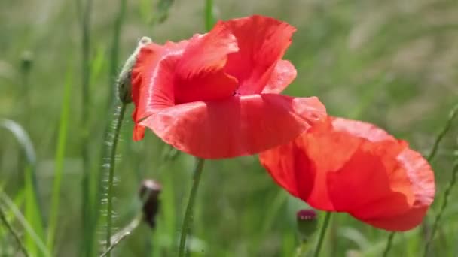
The dark seed pod at (150, 201) has a width of 0.7 centimeters.
In terms of distance to the camera, between the unopened bud at (127, 72) and the green grass blade at (59, 161) the larger belongs to the green grass blade.
The direct distance between the green grass blade at (59, 161) and the red petal at (235, 124) works out to 25.1 centimeters.
The vector from the unopened bud at (127, 72) to the dark seed pod at (150, 201) has a length of 12.4 centimeters.
For the red poppy flower at (222, 91), the width is 5.8 centimeters.
The real-world length of the unopened bud at (127, 72) comes to approximately 2.3 centimeters.
